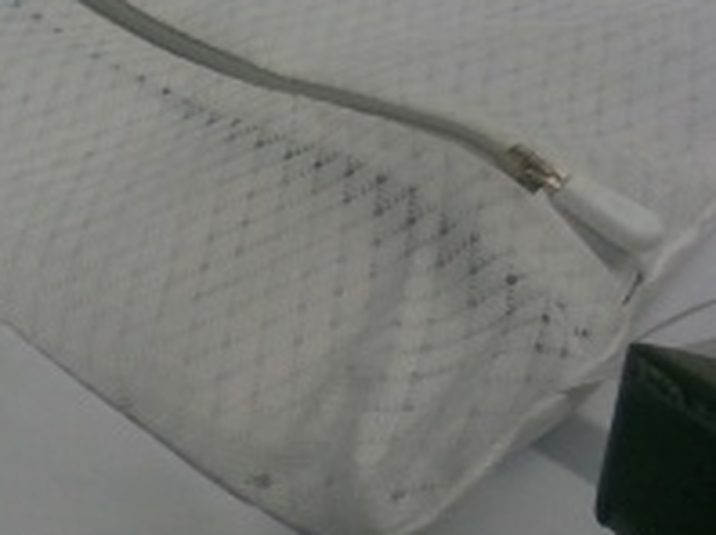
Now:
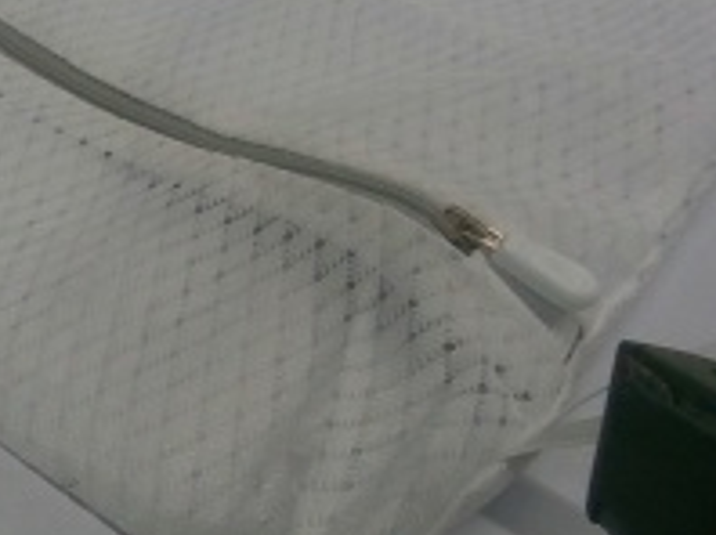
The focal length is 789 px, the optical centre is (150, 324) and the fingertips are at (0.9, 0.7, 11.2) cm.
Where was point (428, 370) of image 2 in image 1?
[490, 302]
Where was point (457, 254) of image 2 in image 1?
[521, 192]
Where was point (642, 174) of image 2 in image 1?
[706, 126]
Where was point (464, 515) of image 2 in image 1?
[525, 439]
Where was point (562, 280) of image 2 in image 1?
[626, 220]
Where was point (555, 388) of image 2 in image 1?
[613, 327]
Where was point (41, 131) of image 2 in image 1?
[100, 67]
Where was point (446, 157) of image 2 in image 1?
[508, 102]
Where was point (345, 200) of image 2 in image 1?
[408, 138]
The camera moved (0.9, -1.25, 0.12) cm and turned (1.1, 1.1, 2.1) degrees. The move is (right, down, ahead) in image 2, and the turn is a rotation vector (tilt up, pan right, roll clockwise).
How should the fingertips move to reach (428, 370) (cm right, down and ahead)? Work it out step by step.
Same point in image 1: (490, 302)
Lens distortion: small
With the camera's turn undone = (490, 302) rotated by (-1.1, -1.1, -2.1) degrees = (471, 305)
Parallax in y = 305 - 370 = -65 px
Pixels from centre = 305 - 324 = -19 px
Depth = (focal length * move down - pixels from centre * move ahead) / parallax = (789 * (-1.25) - (-19) * 0.12) / (-65) = (-986.25 - (-2.28)) / (-65) = -983.97 / (-65) = 15.1 cm
Right of the camera = (x - centre x) * depth / focal length = (428 - 150) * 15.1 / 789 = 5.3 cm
Down from the camera = (y - centre y) * depth / focal length = (370 - 324) * 15.1 / 789 = 0.9 cm
Offset = (right, down, depth) - fingertips = (5.3, 0.9, 15.1) - (0.9, 0.7, 11.2) = (4.4, 0.2, 3.9) cm
If I closed now, would that point be between the fingertips? no
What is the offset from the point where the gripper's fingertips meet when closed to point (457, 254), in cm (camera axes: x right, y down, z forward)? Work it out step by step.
Same point in image 1: (521, 192)
Lens distortion: small
With the camera's turn undone = (521, 192) rotated by (-1.1, -1.1, -2.1) degrees = (497, 196)
Parallax in y = 196 - 254 = -58 px
Pixels from centre = 196 - 324 = -128 px
Depth = (focal length * move down - pixels from centre * move ahead) / parallax = (789 * (-1.25) - (-128) * 0.12) / (-58) = (-986.25 - (-15.36)) / (-58) = -970.89 / (-58) = 16.7 cm
Right of the camera = (x - centre x) * depth / focal length = (457 - 150) * 16.7 / 789 = 6.5 cm
Down from the camera = (y - centre y) * depth / focal length = (254 - 324) * 16.7 / 789 = -1.5 cm
Offset = (right, down, depth) - fingertips = (6.5, -1.5, 16.7) - (0.9, 0.7, 11.2) = (5.6, -2.2, 5.5) cm
If I closed now, would that point be between the fingertips? no
